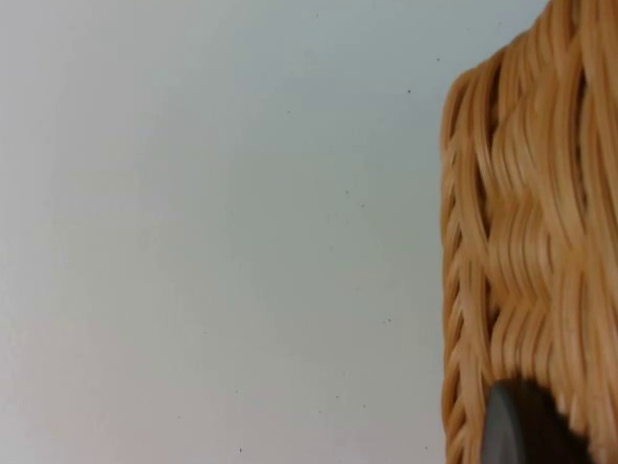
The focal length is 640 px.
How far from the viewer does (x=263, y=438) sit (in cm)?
27.6

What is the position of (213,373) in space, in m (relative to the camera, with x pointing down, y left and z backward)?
(0.061, 0.041, -0.276)

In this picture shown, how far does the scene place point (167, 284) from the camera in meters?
0.278

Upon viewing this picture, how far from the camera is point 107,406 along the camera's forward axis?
0.870 ft

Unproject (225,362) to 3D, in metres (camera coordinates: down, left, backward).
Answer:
(0.057, 0.036, -0.278)

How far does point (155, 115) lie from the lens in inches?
11.39

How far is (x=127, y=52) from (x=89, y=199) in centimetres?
6.9

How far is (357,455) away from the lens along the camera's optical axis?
0.283m

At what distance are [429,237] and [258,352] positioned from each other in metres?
0.098

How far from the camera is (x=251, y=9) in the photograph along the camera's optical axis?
12.11 inches

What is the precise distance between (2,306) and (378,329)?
0.522ft

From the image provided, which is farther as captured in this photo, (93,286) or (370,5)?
(370,5)

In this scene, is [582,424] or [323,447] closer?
[582,424]

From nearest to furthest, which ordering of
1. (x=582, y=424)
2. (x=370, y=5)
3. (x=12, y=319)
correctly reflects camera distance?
1. (x=582, y=424)
2. (x=12, y=319)
3. (x=370, y=5)

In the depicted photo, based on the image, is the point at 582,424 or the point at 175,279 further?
the point at 175,279

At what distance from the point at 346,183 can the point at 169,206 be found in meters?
0.082

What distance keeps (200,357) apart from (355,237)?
0.291 ft

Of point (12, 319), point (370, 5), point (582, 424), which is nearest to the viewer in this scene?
point (582, 424)

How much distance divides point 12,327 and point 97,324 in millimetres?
32

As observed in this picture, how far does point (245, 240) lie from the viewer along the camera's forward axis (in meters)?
0.289

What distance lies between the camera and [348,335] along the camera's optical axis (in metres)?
0.291

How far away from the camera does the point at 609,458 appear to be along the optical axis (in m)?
0.091

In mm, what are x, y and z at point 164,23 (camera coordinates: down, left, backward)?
(-95, 65, -297)
